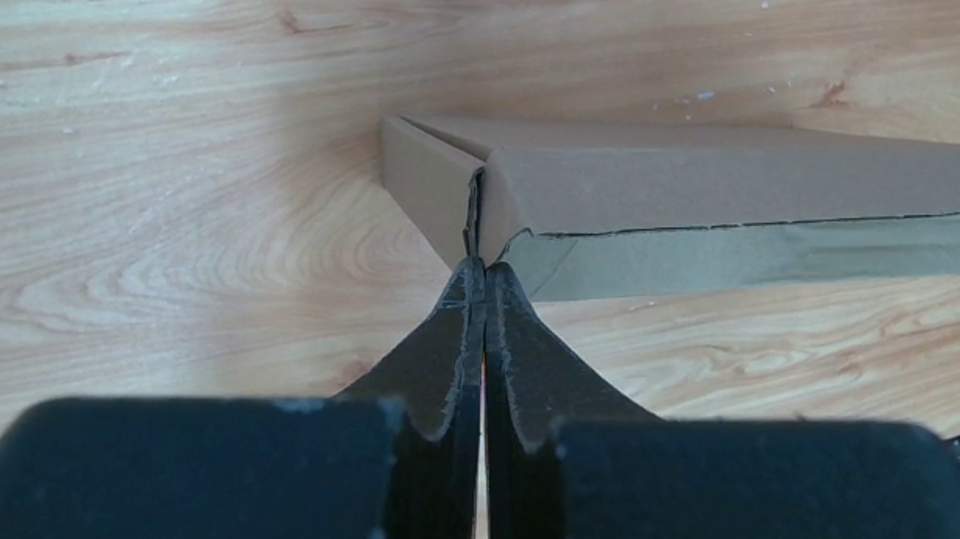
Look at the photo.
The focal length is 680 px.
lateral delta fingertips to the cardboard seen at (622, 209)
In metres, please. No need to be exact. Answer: right by 0.03
